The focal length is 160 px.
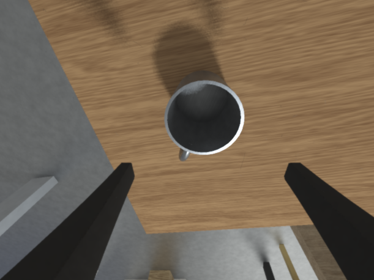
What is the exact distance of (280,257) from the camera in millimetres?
1815

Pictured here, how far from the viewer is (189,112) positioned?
25.1 centimetres

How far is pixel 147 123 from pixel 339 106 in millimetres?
294

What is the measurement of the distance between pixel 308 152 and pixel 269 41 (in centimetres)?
19.6

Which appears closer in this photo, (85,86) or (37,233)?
(85,86)

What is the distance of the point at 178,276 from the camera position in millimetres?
2180

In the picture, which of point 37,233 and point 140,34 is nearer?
point 140,34

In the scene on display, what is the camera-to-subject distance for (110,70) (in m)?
0.231

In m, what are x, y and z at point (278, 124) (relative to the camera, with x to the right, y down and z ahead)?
(0.147, -0.026, 0.256)

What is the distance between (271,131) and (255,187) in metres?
0.124

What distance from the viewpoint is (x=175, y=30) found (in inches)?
7.99

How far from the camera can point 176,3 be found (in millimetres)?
189

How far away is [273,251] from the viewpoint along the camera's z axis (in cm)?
177.1

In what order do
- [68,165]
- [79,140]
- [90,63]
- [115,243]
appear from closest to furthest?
[90,63] → [79,140] → [68,165] → [115,243]

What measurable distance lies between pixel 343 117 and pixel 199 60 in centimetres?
23.6

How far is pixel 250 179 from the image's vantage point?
0.314 m

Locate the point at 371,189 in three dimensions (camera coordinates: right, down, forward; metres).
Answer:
(0.355, 0.094, 0.308)

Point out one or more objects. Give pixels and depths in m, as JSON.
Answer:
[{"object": "mug", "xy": [203, 114], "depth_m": 0.251}]
